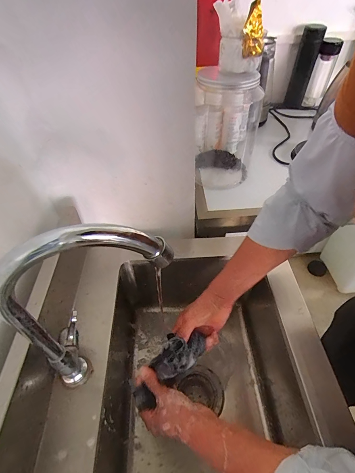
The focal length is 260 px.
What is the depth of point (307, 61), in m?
0.81
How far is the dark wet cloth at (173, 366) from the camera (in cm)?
40.5
